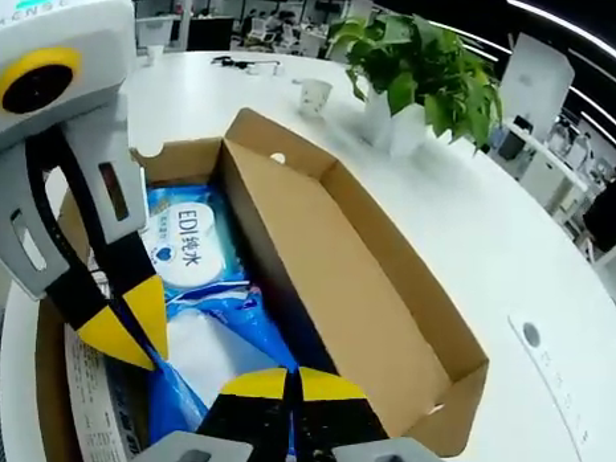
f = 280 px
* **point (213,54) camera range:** 110cm
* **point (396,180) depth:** 48cm
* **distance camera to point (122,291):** 10cm
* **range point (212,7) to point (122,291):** 630cm
